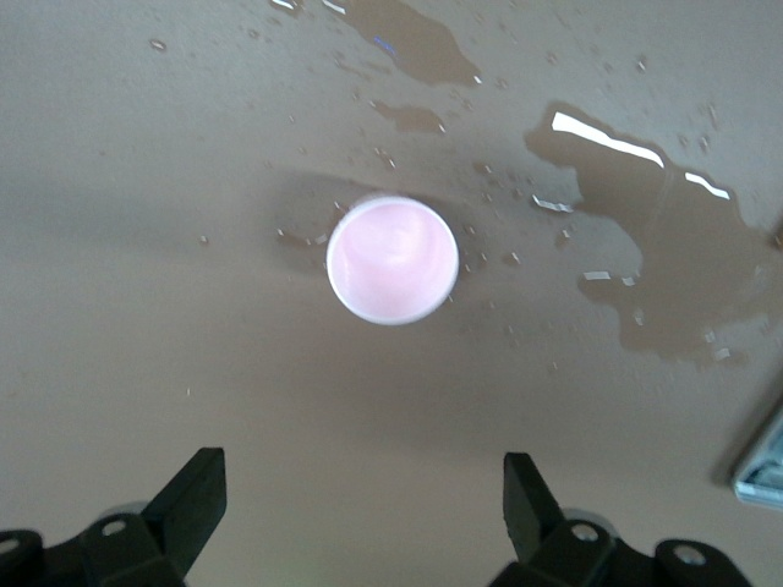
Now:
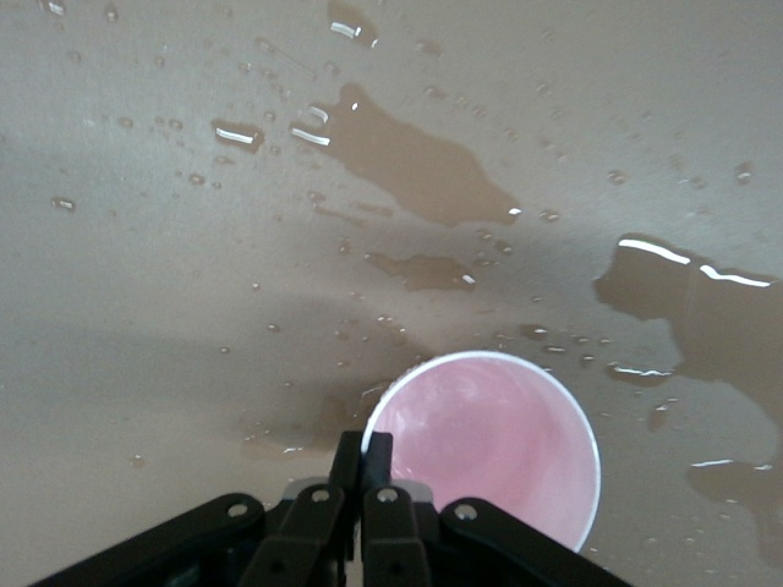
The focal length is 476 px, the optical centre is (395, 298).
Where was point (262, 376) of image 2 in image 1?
[293, 185]
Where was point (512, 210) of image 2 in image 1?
[475, 77]
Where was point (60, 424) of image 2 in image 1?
[152, 210]
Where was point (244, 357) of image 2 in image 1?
[281, 171]
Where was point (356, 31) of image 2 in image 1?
out of view
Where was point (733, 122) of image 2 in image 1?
[638, 23]
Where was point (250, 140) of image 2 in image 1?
[292, 6]
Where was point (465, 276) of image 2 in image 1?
[439, 124]
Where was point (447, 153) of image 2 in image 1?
[432, 29]
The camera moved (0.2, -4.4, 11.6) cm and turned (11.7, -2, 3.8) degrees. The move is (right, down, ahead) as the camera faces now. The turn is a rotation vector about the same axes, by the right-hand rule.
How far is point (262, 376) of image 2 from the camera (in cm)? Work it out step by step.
In image 1: (293, 185)
Lens distortion: small
Corrected for the turn = (293, 185) rotated by (-11.7, 2, -3.8) degrees = (309, 291)
Shift in y = 291 - 376 = -85 px
Pixels from centre = 291 - 298 = -7 px
Depth = (focal length * move down - pixels from centre * move ahead) / shift = (476 * (-4.4) - (-7) * 11.6) / (-85) = (-2094.4 - (-81.2)) / (-85) = -2013.2 / (-85) = 23.7 cm
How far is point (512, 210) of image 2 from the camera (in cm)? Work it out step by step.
In image 1: (475, 77)
Lens distortion: small
Corrected for the turn = (475, 77) rotated by (-11.7, 2, -3.8) degrees = (475, 180)
Shift in x = 475 - 512 = -37 px
Pixels from centre = 475 - 395 = 80 px
Depth = (focal length * move right - pixels from centre * move ahead) / shift = (476 * 0.2 - 80 * 11.6) / (-37) = (95.2 - 928) / (-37) = -832.8 / (-37) = 22.5 cm
